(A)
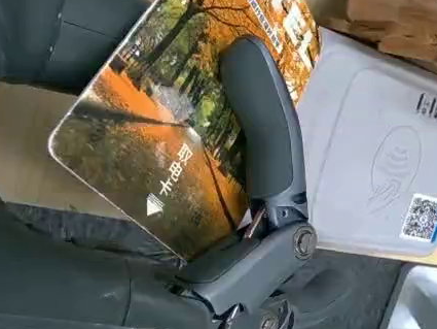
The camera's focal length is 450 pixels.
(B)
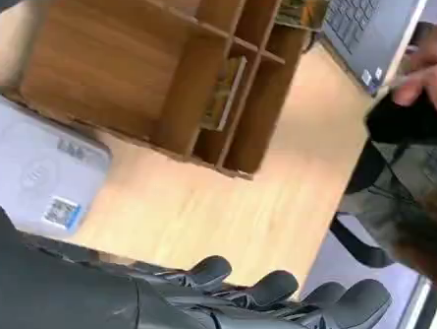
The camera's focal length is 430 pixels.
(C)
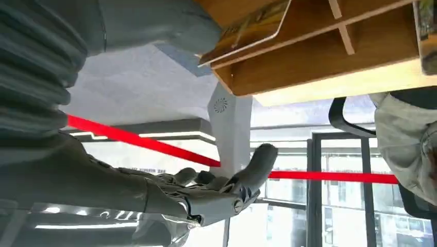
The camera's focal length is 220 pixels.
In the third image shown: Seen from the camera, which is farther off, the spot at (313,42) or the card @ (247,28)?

the spot at (313,42)

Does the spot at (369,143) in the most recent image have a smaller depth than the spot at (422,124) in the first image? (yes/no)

no

